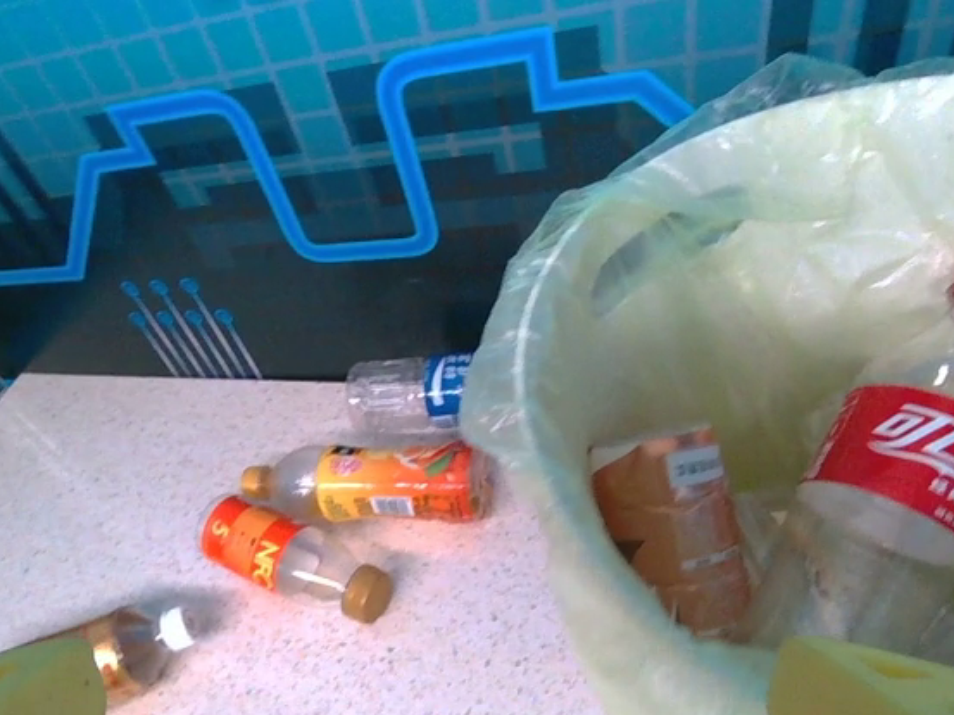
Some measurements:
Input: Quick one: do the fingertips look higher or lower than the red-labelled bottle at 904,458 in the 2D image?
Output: lower
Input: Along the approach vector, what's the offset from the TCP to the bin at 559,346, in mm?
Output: 152 mm
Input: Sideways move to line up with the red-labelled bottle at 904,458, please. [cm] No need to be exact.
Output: right 17 cm
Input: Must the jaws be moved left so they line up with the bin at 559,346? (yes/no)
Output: no
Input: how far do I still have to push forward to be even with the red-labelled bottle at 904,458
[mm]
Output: 145 mm
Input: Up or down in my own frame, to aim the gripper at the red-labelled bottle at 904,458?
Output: down
